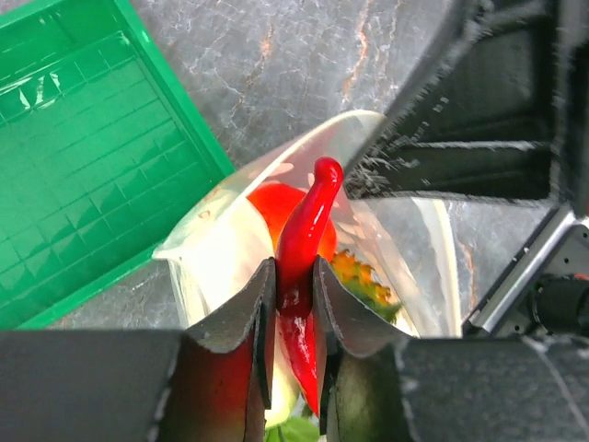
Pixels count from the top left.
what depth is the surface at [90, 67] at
about 0.367 meters

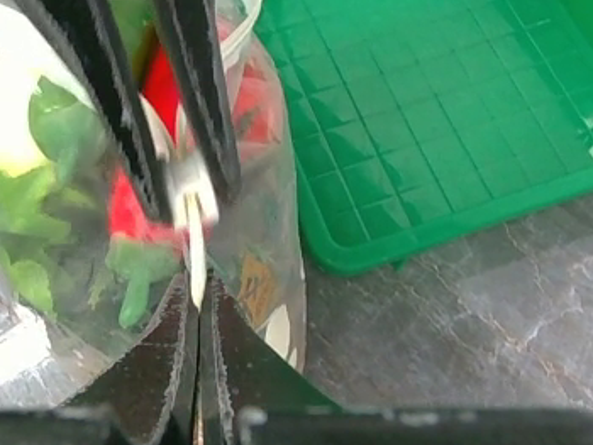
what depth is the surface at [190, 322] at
about 0.116 meters

